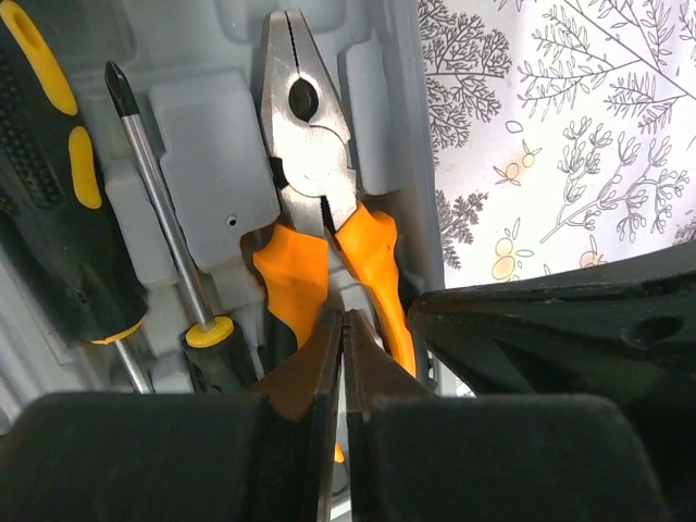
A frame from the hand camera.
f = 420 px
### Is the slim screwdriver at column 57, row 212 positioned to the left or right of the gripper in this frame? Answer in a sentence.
To grasp the slim screwdriver at column 57, row 212, the jaws have to slide left.

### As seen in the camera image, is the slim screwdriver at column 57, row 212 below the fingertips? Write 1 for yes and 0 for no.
0.

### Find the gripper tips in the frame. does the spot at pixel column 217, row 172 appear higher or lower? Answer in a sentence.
In the frame, the spot at pixel column 217, row 172 appears higher than the gripper tips.

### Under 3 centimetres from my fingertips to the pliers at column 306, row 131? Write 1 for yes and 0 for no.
0

